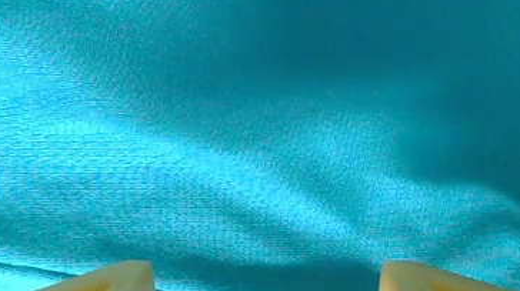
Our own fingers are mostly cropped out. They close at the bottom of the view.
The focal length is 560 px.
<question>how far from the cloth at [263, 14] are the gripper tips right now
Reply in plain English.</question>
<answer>The gap from the gripper tips to the cloth at [263, 14] is around 5.0 centimeters.</answer>
